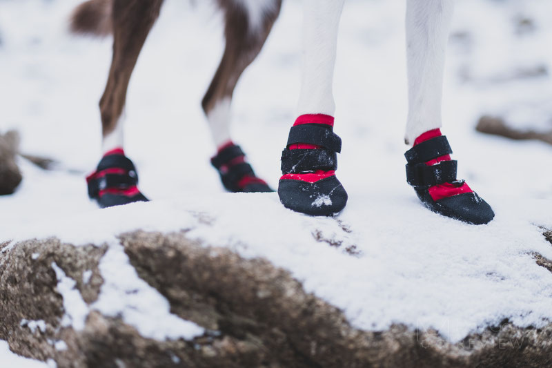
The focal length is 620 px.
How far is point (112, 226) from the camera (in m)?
0.555
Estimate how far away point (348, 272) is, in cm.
53.2
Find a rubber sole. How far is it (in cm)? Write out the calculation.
Position in the image: (313, 196)
Endpoints: (278, 193), (347, 199)
Size in pixels = sqrt((347 - 278)^2 + (199 - 193)^2) = 69 px
True size: about 6.9 cm
Depth = focal length * true size / size in pixels = 620 * 6.9 / 69 = 62.0 cm
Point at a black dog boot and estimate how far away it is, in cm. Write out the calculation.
Position in the image: (312, 168)
Endpoints: (310, 114), (312, 215)
Size in pixels = sqrt((312 - 310)^2 + (215 - 114)^2) = 101 px
True size: about 10.2 cm
Depth = focal length * true size / size in pixels = 620 * 10.2 / 101 = 62.6 cm
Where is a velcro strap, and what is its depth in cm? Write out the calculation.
Position in the image: (308, 160)
Endpoints: (281, 161), (337, 159)
Size in pixels = sqrt((337 - 281)^2 + (161 - 159)^2) = 56 px
True size: about 5.7 cm
Depth = focal length * true size / size in pixels = 620 * 5.7 / 56 = 63.1 cm
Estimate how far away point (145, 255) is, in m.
0.530
